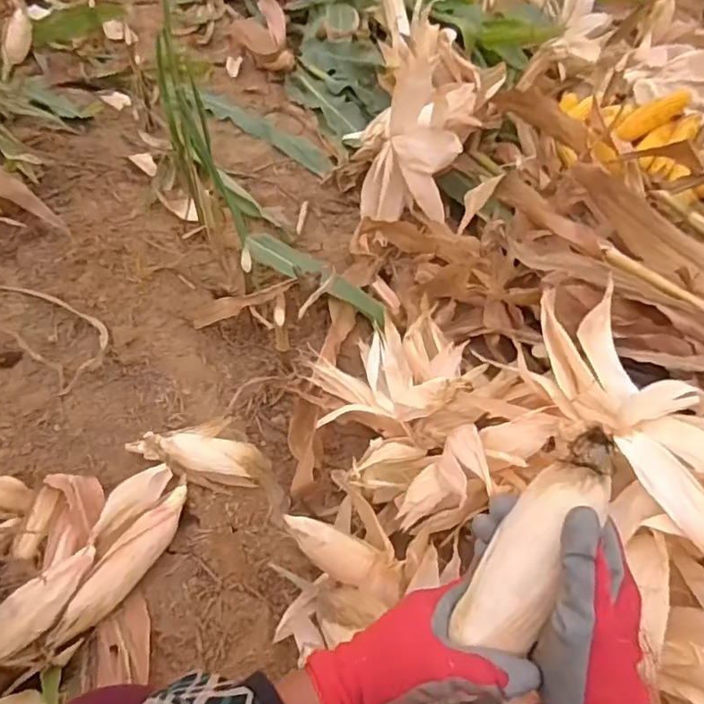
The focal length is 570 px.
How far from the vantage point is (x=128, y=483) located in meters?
0.872

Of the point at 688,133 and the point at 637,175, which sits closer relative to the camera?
the point at 637,175

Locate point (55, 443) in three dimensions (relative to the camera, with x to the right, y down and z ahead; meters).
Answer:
(-0.543, 0.167, 1.011)

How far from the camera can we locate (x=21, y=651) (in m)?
0.731

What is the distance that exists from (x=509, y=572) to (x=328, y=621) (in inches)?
19.94

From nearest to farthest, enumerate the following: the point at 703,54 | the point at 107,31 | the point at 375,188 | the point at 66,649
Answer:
1. the point at 66,649
2. the point at 375,188
3. the point at 703,54
4. the point at 107,31

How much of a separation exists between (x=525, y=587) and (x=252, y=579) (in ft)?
1.956

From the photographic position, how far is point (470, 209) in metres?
1.210

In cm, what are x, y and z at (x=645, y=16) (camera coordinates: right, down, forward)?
(103.3, -118.4, 216.0)

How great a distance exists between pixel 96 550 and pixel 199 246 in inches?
32.97

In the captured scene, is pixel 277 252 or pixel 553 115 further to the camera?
pixel 553 115

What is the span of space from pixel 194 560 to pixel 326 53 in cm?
180.3

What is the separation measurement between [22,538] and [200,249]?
83.2 cm

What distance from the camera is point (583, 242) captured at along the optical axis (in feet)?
3.810

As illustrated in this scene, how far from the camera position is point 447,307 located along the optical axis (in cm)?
125.4

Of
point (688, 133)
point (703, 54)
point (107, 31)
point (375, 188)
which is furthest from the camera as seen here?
point (107, 31)

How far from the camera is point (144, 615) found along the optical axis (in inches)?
31.90

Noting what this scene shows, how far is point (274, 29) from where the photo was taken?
6.989 feet

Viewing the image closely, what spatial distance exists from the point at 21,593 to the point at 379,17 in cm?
188.6

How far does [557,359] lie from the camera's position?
930 mm

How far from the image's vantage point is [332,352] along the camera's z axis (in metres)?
1.131

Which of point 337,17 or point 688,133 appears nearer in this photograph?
point 688,133

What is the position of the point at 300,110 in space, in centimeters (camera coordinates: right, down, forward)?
(-17.5, -79.3, 191.9)
